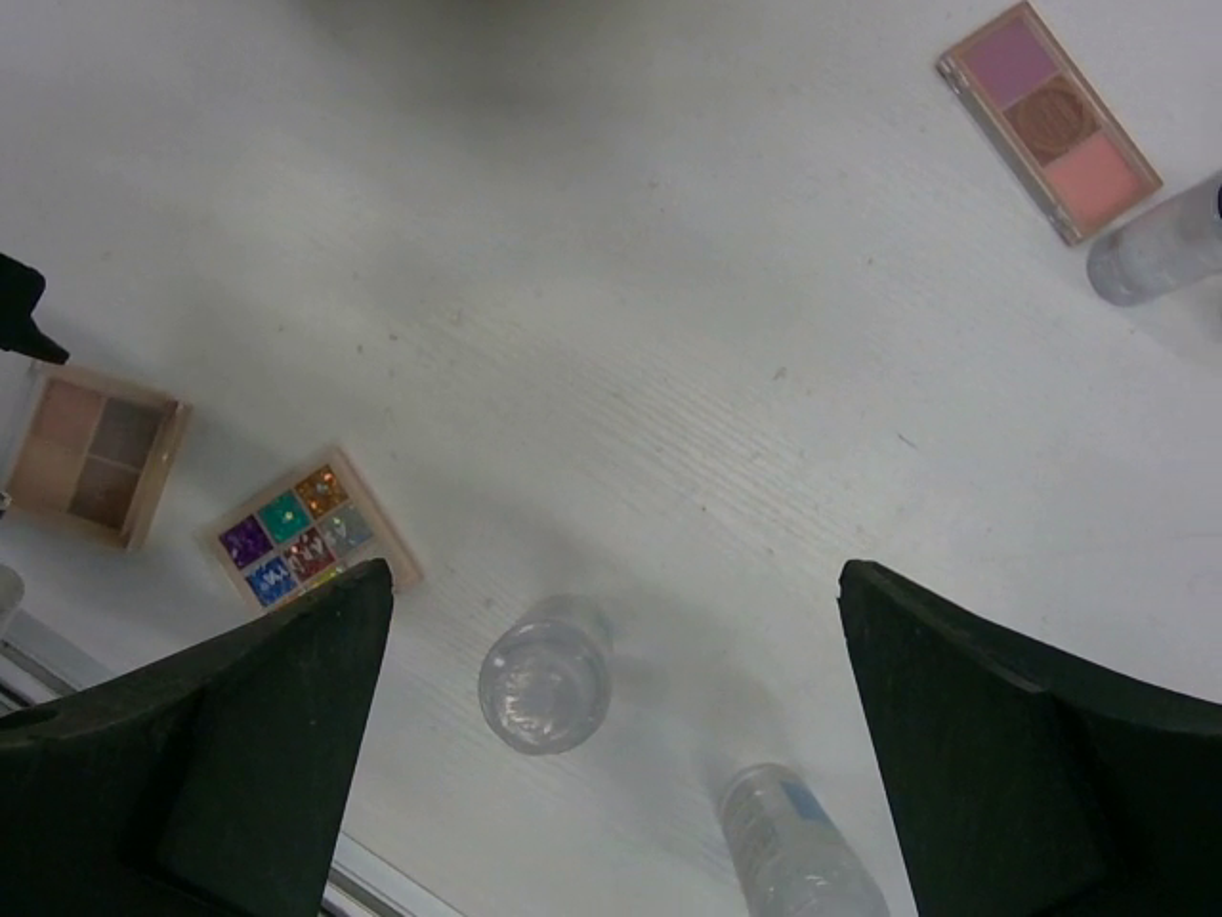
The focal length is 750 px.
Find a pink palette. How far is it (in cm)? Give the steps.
Location: (1016, 81)
Edges: (1003, 158), (1093, 90)
Size in the image = √((1093 − 1003)² + (158 − 90)²) = 113 px
True size ≈ 5.2 cm
Depth = focal length × true size / size in the image = 750 × 5.2 / 113 = 34.5 cm
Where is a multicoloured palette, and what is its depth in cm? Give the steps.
Location: (316, 524)
Edges: (247, 598), (378, 510)
Size in the image = √((378 − 247)² + (598 − 510)²) = 158 px
True size ≈ 6.7 cm
Depth = focal length × true size / size in the image = 750 × 6.7 / 158 = 31.8 cm
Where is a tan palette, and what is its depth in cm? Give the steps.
Location: (104, 438)
Edges: (70, 530), (121, 380)
Size in the image = √((121 − 70)² + (530 − 380)²) = 158 px
True size ≈ 6.7 cm
Depth = focal length × true size / size in the image = 750 × 6.7 / 158 = 31.8 cm
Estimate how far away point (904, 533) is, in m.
0.322
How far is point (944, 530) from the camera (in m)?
0.322
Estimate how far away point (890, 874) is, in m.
0.311
